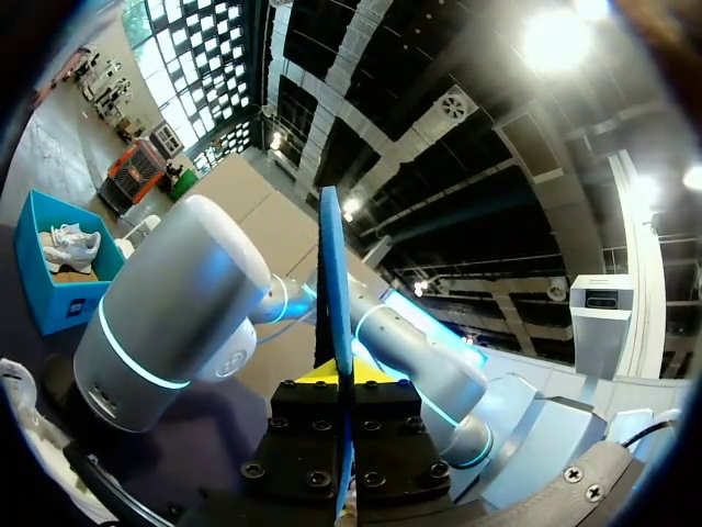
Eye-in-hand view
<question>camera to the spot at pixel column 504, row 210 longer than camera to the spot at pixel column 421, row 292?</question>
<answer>no</answer>
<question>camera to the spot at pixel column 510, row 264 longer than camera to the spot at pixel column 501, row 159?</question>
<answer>yes</answer>
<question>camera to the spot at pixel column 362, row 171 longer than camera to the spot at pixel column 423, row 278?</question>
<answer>no</answer>
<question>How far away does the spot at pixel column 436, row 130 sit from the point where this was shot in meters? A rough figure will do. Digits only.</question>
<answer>4.3</answer>
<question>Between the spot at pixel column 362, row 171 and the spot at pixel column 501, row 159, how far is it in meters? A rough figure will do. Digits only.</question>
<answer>4.0</answer>
